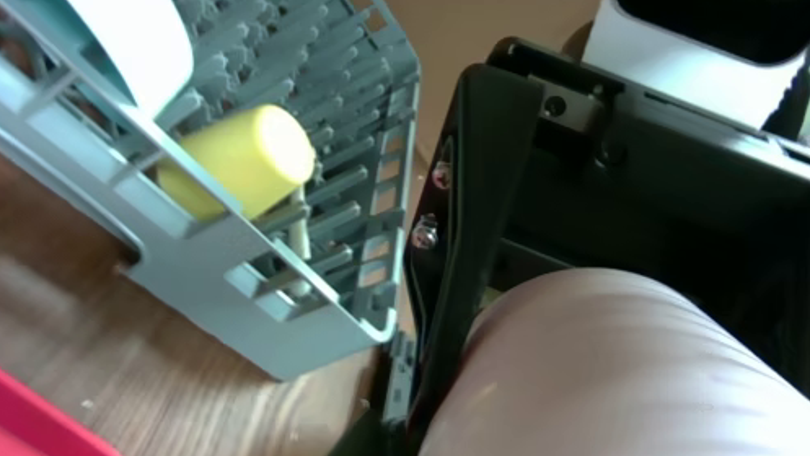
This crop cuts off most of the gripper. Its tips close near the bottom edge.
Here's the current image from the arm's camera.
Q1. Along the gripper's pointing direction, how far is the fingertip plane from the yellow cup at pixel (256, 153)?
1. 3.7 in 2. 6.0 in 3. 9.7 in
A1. 3

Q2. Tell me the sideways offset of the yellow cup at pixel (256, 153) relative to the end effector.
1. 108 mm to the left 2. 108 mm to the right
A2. 1

